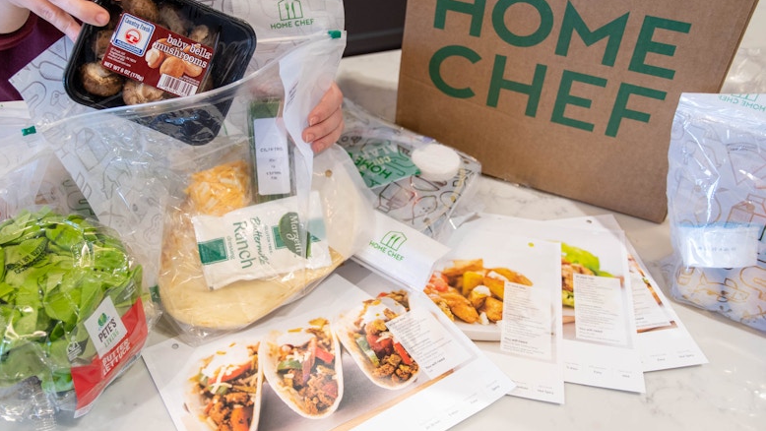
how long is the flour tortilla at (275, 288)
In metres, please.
Roughly 0.191 meters.

